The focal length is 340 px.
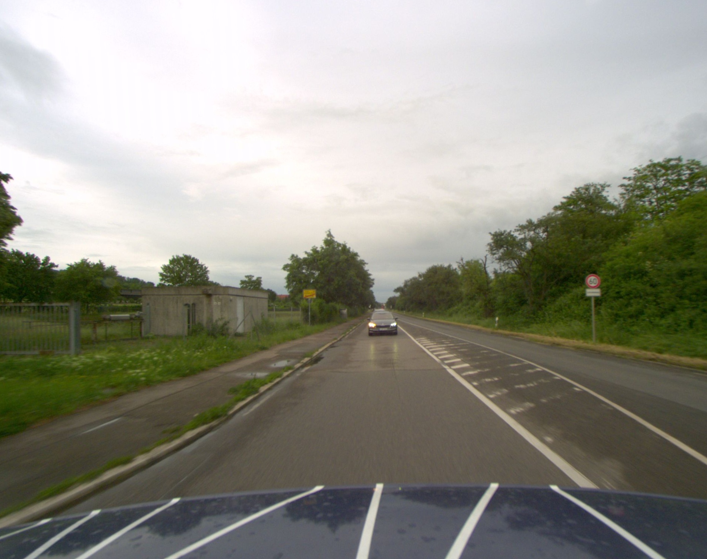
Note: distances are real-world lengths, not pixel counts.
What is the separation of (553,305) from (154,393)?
78.4 feet

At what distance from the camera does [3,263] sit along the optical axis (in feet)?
46.8

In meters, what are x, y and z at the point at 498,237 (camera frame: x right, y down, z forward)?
(11.16, -3.18, 25.47)

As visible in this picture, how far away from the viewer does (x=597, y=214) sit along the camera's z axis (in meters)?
26.8

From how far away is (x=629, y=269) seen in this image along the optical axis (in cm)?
1620

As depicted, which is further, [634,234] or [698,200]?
[634,234]

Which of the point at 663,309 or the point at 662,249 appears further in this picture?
the point at 662,249

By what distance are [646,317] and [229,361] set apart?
17.1 m

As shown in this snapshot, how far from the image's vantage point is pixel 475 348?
12.4 meters

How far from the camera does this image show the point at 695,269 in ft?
42.1

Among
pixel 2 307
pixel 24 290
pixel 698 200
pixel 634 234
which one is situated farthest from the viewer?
pixel 24 290

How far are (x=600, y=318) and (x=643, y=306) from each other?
2487 millimetres

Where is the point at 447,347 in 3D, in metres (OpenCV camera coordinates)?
(3.77, 2.69, 12.97)

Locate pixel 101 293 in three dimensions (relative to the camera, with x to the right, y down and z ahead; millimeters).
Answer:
(-45727, 2871, 66499)

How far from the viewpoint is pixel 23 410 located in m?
5.06

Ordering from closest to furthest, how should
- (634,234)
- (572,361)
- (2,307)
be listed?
(572,361) → (2,307) → (634,234)

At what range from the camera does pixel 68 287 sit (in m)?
63.7

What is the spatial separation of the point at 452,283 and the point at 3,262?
197 feet

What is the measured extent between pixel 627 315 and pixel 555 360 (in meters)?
9.15

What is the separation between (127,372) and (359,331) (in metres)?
17.6

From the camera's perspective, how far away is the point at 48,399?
18.2 feet

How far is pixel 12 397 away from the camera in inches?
219

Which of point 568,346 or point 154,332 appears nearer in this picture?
point 568,346
